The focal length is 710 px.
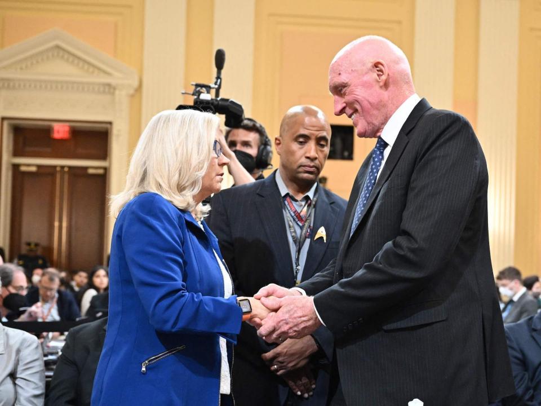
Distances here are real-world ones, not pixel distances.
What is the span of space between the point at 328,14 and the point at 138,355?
34.1 feet

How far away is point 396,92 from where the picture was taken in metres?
2.46

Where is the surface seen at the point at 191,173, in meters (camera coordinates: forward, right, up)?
(2.31, -0.26, 0.10)

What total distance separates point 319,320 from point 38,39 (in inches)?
399

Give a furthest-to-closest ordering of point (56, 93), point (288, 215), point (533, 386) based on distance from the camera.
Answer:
point (56, 93)
point (533, 386)
point (288, 215)

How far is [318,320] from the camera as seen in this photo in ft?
7.68

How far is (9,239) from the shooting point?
12.2 metres

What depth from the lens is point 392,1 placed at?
11898 millimetres

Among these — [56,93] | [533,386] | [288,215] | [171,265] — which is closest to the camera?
[171,265]

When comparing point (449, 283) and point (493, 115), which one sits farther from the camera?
point (493, 115)

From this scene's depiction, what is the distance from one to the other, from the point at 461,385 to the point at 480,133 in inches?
407

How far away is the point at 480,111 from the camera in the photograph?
1187cm

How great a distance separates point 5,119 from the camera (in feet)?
38.0

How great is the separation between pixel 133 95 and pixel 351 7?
12.7 ft

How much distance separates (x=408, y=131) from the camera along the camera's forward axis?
2322 millimetres

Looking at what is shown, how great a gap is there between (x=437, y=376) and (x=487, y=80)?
1059 cm

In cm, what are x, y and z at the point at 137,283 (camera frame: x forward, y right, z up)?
(211, -39, -24)

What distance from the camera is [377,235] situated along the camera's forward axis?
7.39ft

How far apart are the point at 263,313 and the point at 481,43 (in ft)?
34.5

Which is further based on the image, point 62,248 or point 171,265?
point 62,248

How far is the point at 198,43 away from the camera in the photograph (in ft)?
38.0

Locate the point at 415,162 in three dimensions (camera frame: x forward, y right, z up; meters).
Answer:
(2.23, 0.45, 0.13)

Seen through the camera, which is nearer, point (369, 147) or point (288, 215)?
point (288, 215)
